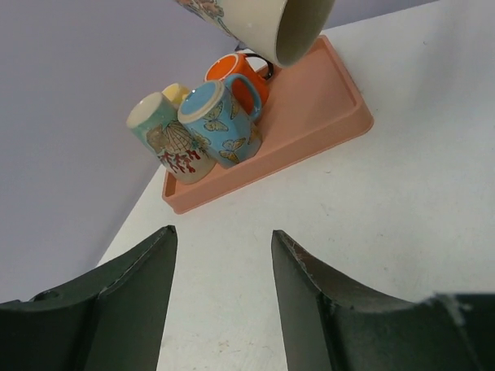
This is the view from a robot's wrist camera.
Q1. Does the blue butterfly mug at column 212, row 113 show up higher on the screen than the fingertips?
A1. Yes

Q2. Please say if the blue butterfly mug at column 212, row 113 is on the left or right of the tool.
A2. Left

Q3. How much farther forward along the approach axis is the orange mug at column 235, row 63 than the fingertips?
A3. ~41.7 centimeters

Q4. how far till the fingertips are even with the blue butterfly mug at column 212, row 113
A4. ~28.4 centimeters

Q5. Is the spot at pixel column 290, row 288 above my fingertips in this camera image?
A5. No

